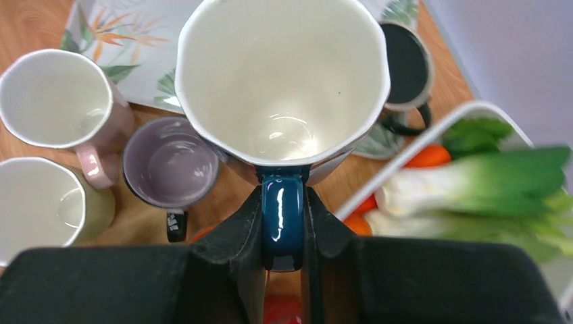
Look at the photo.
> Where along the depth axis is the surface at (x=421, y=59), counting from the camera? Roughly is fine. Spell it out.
three hundred nineteen millimetres
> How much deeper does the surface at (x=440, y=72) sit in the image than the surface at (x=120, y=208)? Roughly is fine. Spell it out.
one hundred forty-one millimetres
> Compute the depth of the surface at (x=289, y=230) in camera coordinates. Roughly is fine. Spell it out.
one hundred five millimetres
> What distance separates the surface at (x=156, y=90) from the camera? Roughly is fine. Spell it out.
three hundred fifty-six millimetres
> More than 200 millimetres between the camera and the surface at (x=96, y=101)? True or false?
true
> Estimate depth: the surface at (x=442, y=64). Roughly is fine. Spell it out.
four hundred seventy-three millimetres
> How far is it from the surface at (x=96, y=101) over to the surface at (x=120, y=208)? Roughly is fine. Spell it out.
one hundred twenty millimetres
